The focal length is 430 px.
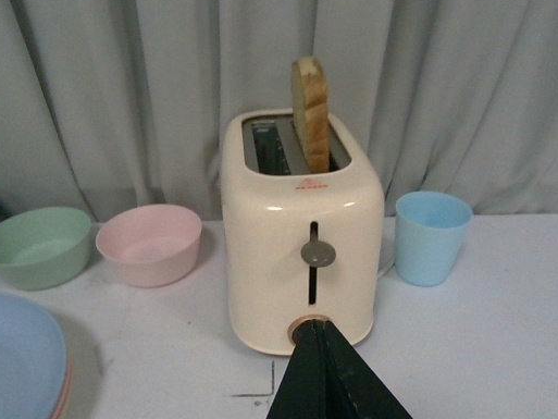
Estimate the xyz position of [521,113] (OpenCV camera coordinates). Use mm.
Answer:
(275, -108, 502)

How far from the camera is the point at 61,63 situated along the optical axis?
17.88 inches

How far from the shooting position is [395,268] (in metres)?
0.491

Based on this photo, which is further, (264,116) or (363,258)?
(264,116)

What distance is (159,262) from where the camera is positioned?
44.3cm

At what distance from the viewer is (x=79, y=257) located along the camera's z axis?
0.482m

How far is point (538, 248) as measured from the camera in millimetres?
535

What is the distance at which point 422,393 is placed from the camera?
355 millimetres

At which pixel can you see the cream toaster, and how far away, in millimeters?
[300,239], 311 millimeters

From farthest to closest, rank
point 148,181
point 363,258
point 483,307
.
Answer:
point 148,181, point 483,307, point 363,258

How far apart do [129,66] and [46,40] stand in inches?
3.41

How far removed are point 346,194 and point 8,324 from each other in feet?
1.100

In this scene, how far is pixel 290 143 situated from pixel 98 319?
261 mm

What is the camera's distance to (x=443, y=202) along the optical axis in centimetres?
47.9

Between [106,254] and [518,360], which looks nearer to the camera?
[518,360]

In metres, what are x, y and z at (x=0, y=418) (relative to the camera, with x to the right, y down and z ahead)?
(-0.219, 0.164, 0.322)

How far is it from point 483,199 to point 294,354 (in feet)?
1.850

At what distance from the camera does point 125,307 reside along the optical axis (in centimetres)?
44.3
